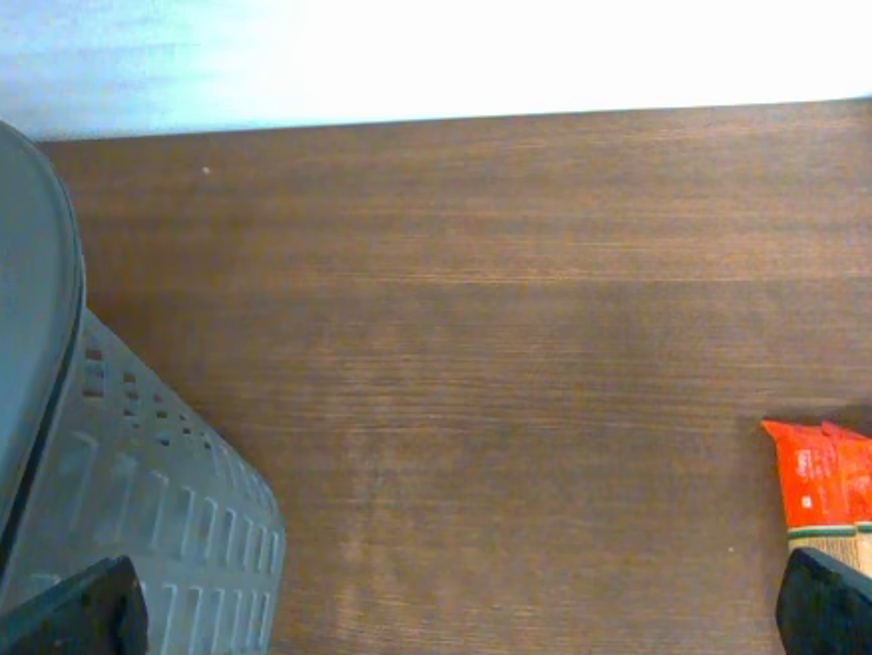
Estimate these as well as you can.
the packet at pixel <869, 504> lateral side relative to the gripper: right
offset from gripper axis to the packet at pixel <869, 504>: right 21.7 cm and down 14.9 cm
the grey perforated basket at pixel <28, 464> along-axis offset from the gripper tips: 4.5 cm
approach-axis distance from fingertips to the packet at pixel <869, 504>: 20.6 cm
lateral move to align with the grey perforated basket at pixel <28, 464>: left 9.5 cm
